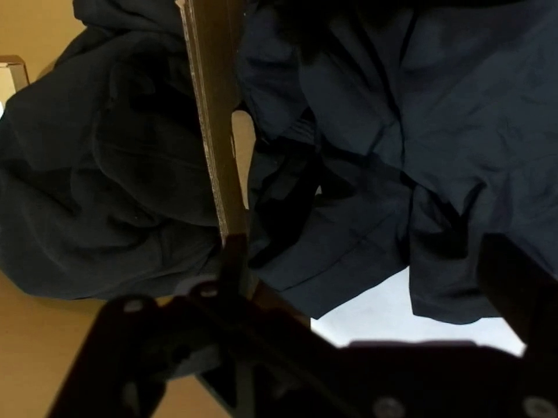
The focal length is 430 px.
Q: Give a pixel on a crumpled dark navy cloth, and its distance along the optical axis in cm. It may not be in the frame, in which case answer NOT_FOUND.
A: (469,116), 29.8 cm
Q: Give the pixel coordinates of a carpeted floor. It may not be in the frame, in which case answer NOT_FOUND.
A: NOT_FOUND
